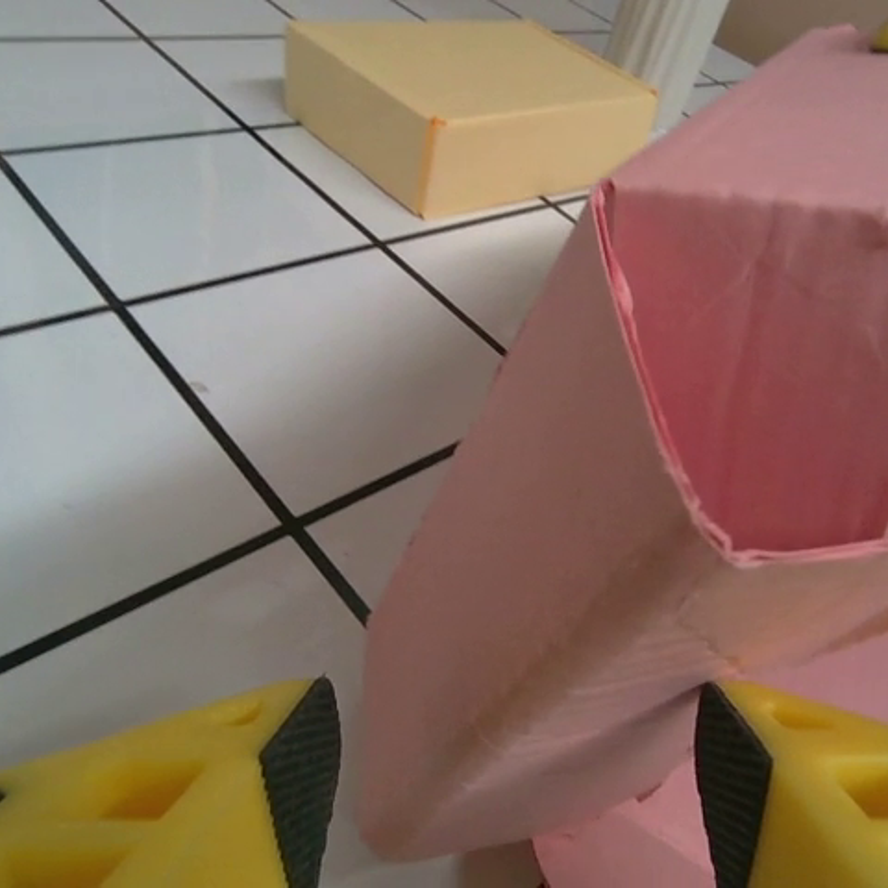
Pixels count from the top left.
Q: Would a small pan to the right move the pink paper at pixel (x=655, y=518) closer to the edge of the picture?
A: no
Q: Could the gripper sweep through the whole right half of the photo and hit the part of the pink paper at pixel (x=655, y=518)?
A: yes
